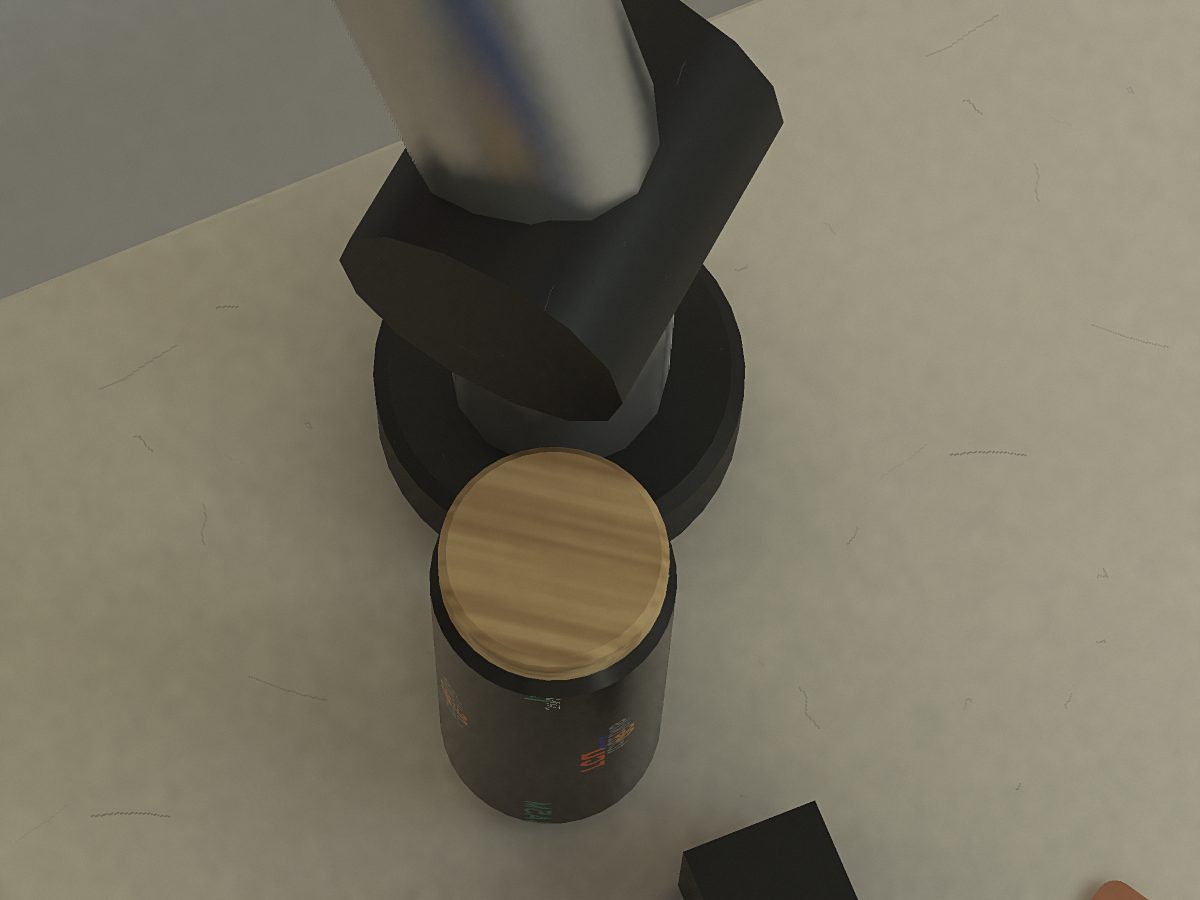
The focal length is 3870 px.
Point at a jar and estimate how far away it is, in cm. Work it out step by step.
Position in the image: (552, 633)
Edge pixels: (433, 635), (670, 635)
Span in pixels = 670 − 433 = 237 px
Actual span ≈ 5.8 cm
Depth = focal length × actual span / span in pixels = 3870 × 5.8 / 237 = 94.7 cm
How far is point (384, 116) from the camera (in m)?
1.457
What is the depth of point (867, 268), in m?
1.121
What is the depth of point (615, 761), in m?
1.016
